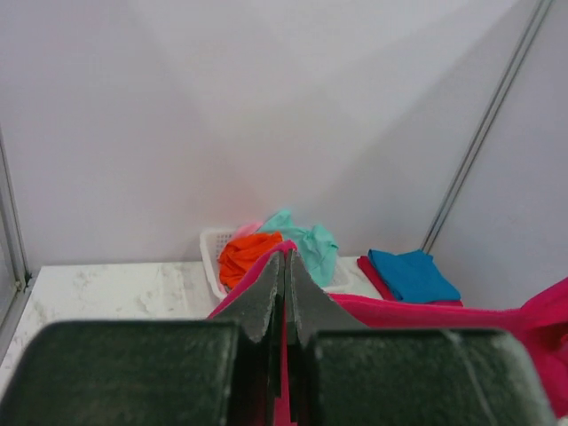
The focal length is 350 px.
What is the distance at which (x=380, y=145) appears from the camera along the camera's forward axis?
3.152 feet

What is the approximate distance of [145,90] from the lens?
2.320 feet

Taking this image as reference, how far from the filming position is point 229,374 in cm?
3.5

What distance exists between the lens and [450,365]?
1.22 inches

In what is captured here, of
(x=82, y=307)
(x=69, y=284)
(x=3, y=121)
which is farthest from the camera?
(x=69, y=284)

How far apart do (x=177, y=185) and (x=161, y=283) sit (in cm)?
24.7

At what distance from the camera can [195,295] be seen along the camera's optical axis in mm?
848

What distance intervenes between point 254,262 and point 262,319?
74.4 centimetres

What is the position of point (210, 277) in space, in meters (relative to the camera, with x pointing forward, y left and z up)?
(0.764, 0.171, -0.138)

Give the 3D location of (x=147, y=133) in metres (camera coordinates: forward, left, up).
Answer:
(0.751, 0.306, 0.176)

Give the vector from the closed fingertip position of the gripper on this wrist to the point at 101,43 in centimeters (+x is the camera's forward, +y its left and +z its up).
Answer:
(49.3, 34.8, 33.9)

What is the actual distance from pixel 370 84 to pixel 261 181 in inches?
14.31

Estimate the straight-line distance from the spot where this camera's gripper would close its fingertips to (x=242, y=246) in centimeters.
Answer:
70.1

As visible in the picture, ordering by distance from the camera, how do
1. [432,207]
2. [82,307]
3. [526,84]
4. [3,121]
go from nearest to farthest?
[3,121] → [82,307] → [526,84] → [432,207]

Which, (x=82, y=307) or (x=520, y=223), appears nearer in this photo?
(x=82, y=307)

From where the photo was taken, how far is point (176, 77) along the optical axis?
2.338ft

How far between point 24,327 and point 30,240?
21.0cm

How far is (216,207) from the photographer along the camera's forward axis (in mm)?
900

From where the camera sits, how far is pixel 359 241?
1131 mm

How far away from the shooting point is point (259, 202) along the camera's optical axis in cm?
93.3

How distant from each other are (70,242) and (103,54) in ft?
1.451

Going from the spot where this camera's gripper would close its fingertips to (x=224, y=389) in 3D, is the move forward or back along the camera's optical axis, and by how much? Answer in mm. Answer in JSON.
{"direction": "back", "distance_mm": 116}

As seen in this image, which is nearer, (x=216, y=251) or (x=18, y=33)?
(x=18, y=33)

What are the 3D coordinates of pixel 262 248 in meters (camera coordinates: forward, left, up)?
(0.827, 0.063, -0.082)

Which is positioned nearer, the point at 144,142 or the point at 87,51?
the point at 87,51

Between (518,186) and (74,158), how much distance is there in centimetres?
110.2

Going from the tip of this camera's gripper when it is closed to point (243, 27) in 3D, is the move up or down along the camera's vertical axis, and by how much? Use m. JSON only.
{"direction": "up", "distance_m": 0.401}
